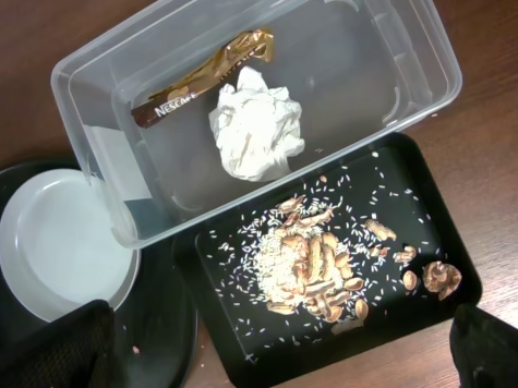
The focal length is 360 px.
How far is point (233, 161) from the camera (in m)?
0.356
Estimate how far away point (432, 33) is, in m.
0.326
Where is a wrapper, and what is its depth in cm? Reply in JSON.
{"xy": [197, 74], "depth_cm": 38.5}
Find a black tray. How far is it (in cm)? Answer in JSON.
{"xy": [425, 215], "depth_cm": 37.0}
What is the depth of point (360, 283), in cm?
37.9
